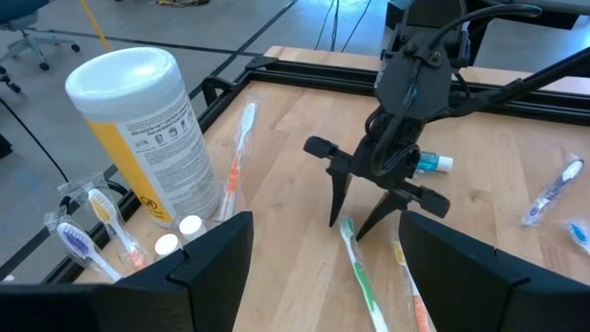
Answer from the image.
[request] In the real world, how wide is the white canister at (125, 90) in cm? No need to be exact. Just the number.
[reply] 10
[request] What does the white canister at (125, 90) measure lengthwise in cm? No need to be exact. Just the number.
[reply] 20
